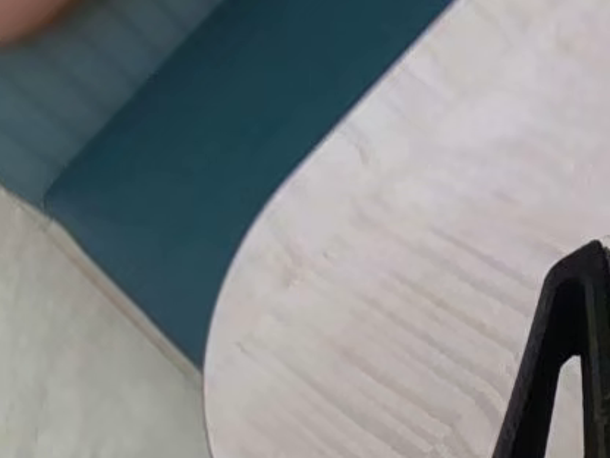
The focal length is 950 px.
Along the camera's viewing axis, the surface at <332, 0> is 108.9 centimeters out.
The distance from the camera to the surface at <274, 310> is 53.1 centimeters.
Looking through the camera, the surface at <53, 99> is about 116.9 centimeters away.
The camera sees the surface at <461, 65> at a depth of 54.6 centimeters.
The distance from the camera to the surface at <436, 411> is 45.0 centimeters.
